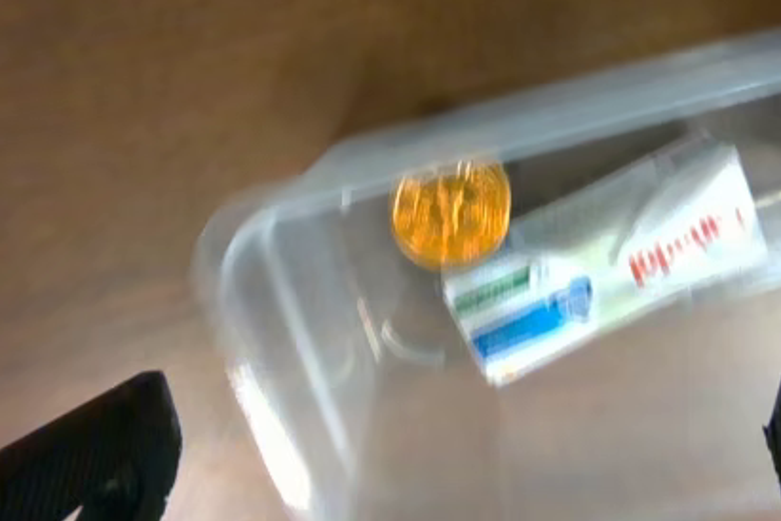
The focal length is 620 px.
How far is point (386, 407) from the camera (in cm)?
28.9
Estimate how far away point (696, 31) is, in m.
0.25
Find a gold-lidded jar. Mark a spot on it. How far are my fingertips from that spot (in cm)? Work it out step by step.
Where the fingertips would meet: at (475, 402), depth ≈ 9.5 cm
Gold-lidded jar: at (451, 204), depth ≈ 20.5 cm
Forward = object depth − fingertip depth = 20.5 − 9.5 = 11.0 cm
Right of the fingertips ≈ -0.9 cm
Down from the fingertips ≈ -2.7 cm
Total distance = √(forward² + right² + down²) = √(11.0² + (-0.9)² + (-2.7)²) = 11.4 cm
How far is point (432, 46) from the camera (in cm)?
24.6
